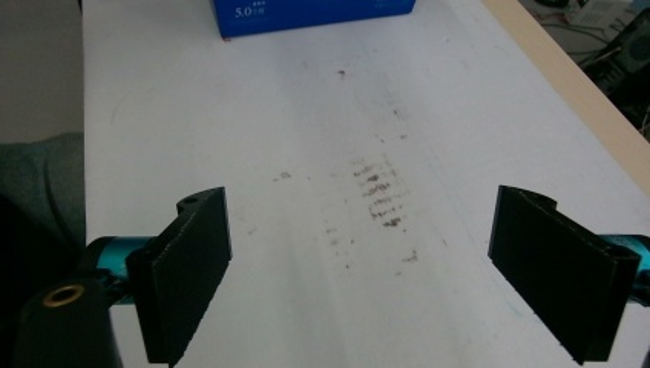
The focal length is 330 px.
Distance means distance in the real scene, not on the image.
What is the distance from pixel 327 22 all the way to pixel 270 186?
0.235 metres

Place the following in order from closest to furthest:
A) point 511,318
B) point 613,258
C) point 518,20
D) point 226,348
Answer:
point 613,258, point 226,348, point 511,318, point 518,20

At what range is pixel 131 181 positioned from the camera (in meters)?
0.287

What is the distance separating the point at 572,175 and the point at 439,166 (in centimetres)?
14.2

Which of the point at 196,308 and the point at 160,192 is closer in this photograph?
the point at 196,308

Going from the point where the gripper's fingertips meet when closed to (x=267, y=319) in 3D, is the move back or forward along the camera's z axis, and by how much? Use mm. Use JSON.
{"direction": "forward", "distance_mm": 132}

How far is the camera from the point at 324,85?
36.3 centimetres

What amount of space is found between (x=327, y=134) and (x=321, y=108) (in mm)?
34

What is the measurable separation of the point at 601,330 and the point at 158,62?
0.404 meters

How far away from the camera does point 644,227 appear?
316 mm

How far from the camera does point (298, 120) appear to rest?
13.24 inches

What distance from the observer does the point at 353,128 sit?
0.338 metres

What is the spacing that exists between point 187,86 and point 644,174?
48.8 cm

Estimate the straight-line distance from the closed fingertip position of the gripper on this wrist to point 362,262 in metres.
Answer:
0.172

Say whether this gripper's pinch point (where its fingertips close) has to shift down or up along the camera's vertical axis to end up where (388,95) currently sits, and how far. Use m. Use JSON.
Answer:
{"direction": "up", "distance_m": 0.103}

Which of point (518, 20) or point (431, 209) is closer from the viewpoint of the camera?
point (431, 209)

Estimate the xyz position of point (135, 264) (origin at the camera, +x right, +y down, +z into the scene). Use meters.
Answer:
(-0.036, 0.015, 0.063)

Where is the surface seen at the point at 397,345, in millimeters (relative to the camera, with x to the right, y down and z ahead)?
(54, 120, 245)

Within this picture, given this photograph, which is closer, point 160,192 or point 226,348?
point 226,348

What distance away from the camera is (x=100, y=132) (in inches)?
12.09

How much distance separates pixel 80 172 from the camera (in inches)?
15.41

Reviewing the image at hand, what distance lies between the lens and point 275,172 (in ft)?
1.000

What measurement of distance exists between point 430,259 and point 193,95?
27.6cm

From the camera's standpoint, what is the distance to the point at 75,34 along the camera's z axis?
4.201 ft

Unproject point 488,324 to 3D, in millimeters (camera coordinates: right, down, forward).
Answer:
(128, 110, 259)

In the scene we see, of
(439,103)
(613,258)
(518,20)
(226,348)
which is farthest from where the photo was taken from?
(518,20)

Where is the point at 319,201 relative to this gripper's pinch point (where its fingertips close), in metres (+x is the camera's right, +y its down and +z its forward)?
(-0.013, 0.009, 0.183)
